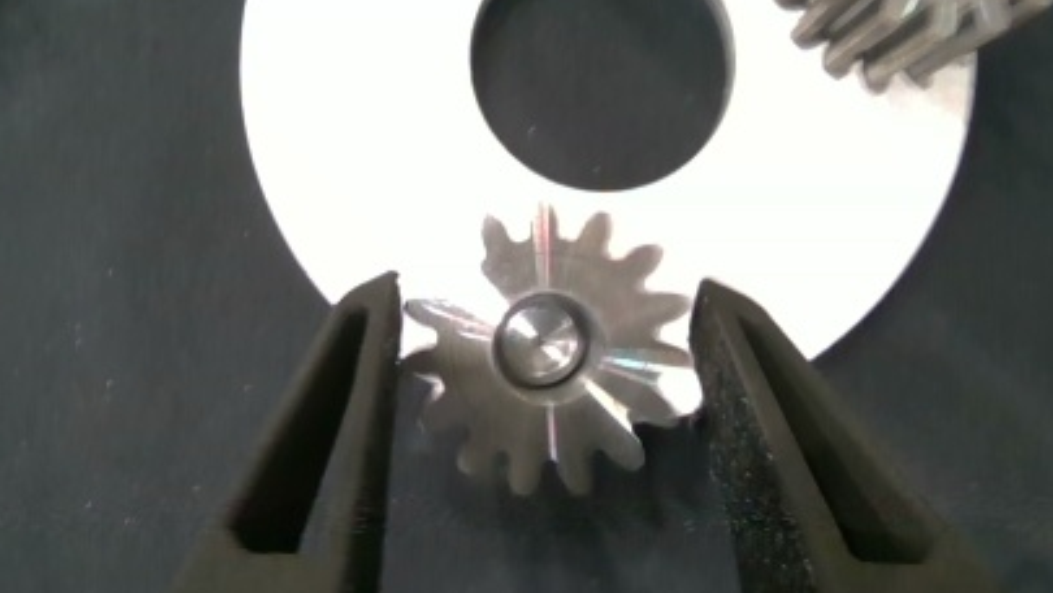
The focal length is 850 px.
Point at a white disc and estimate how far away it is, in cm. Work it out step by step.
Position in the image: (796, 211)
Opposite edges: (242, 44), (965, 126)
Apparent size = √((965 − 242)² + (126 − 44)²) = 728 px
Real size ≈ 13.8 cm
Depth = focal length × real size / apparent size = 850 × 13.8 / 728 = 16.1 cm
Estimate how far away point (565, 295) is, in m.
0.124
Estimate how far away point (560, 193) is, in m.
0.161
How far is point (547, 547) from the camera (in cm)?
17.1
